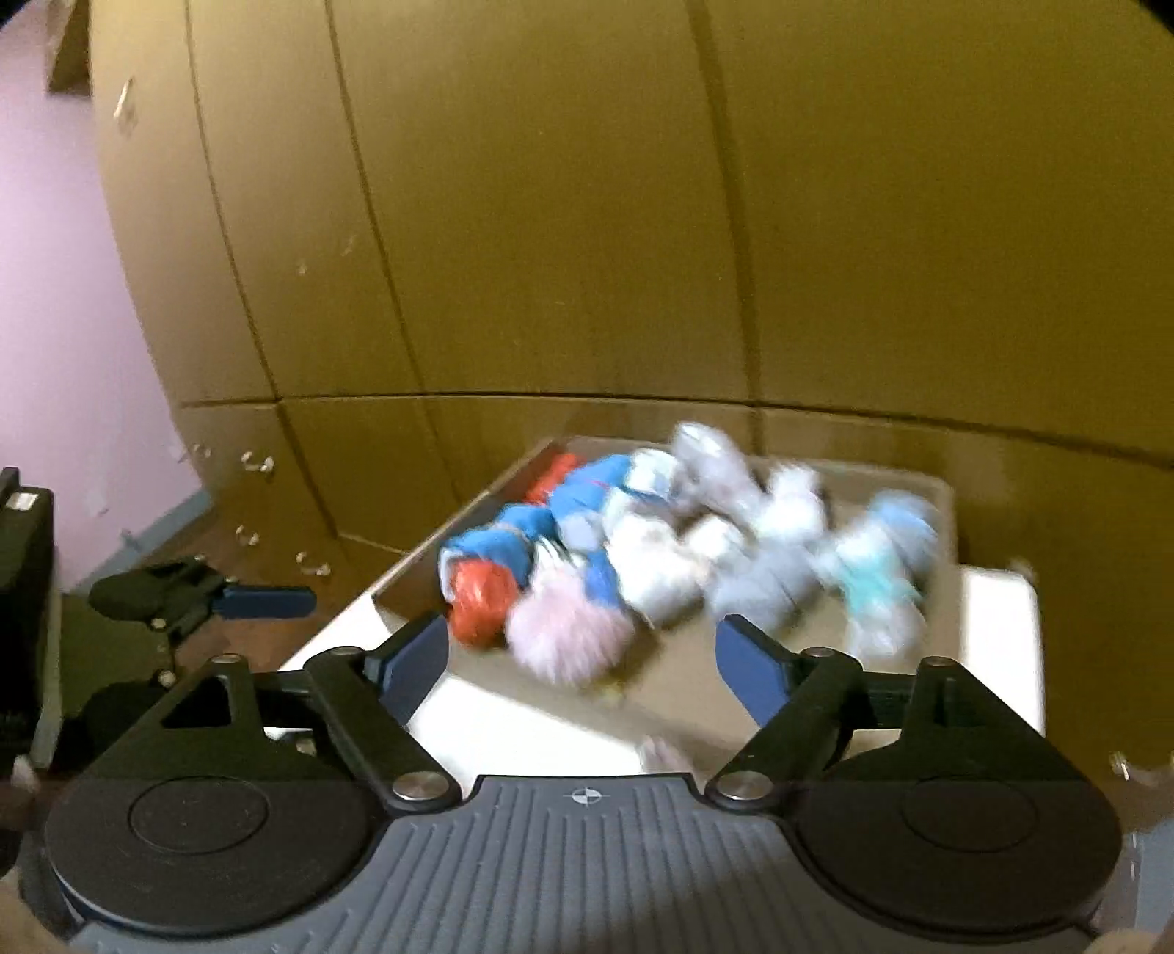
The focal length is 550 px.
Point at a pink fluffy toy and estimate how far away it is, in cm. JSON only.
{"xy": [569, 627], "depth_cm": 27.9}
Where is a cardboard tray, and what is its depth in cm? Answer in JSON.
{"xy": [670, 693], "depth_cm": 27.1}
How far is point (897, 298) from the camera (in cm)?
27.0
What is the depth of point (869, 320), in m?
0.287
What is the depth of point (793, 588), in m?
0.282
